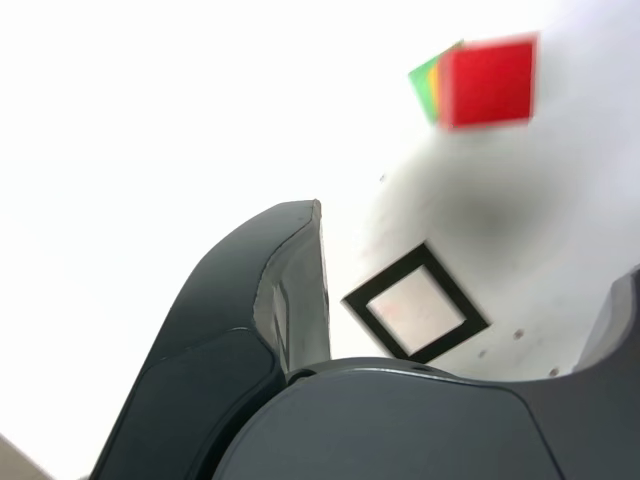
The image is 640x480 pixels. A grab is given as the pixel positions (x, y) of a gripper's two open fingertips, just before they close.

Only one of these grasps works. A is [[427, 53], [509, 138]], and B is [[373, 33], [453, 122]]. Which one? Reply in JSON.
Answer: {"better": "A", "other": "finger_hits_object"}

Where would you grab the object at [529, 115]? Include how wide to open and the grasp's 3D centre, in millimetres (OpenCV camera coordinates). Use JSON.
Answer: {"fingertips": [[424, 96], [536, 79]], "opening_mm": 64, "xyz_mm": [96, -90, 229]}

